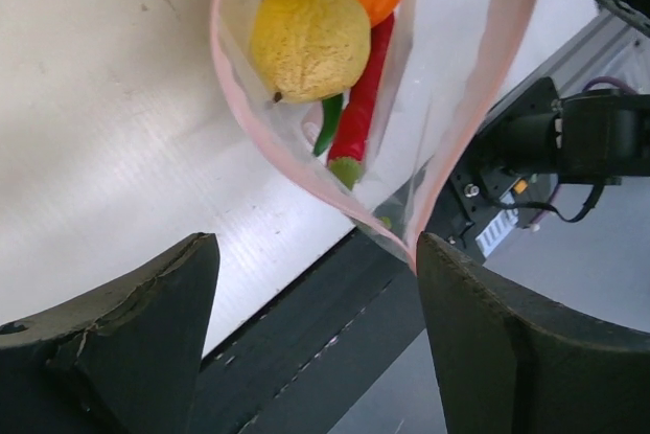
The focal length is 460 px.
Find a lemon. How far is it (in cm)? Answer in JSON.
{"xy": [309, 41], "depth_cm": 22.0}
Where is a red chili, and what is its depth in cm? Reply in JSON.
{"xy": [349, 141], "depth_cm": 23.5}
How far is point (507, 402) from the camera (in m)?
0.076
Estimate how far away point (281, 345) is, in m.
0.378
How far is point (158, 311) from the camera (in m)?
0.096
